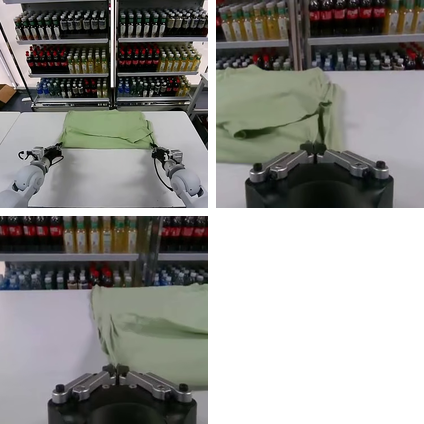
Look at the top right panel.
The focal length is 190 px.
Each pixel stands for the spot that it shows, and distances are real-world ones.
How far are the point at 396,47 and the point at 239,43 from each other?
3.371 feet

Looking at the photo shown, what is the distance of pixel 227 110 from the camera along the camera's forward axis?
0.324m

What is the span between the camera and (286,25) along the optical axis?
3.566 feet

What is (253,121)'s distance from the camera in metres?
0.297

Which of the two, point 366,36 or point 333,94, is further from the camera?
point 366,36

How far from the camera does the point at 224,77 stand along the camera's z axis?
1.499 ft

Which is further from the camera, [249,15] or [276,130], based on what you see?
[249,15]

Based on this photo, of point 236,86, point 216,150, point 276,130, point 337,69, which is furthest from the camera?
point 337,69

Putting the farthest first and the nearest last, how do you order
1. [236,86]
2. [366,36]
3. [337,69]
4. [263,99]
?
[337,69] > [366,36] > [236,86] > [263,99]

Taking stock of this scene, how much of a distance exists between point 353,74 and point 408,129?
20.7 centimetres

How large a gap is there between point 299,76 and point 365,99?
0.165 m

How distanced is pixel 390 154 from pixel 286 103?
0.189 m

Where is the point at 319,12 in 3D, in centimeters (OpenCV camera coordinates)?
(-0.3, -50.8, 104.8)

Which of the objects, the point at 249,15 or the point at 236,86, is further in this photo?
the point at 249,15

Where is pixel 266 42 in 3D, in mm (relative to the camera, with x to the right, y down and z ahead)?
(-322, -372, 1112)

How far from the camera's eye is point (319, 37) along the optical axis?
1.091 meters

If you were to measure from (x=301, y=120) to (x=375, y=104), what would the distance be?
5.30 inches

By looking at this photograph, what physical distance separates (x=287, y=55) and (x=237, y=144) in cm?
116.6

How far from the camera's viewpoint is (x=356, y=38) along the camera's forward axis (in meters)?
1.070

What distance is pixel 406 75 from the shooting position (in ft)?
1.426

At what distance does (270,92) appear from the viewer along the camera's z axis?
1.223 ft

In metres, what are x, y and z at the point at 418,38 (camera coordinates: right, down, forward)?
(0.532, -0.356, 1.046)

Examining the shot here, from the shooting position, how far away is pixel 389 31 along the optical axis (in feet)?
3.501
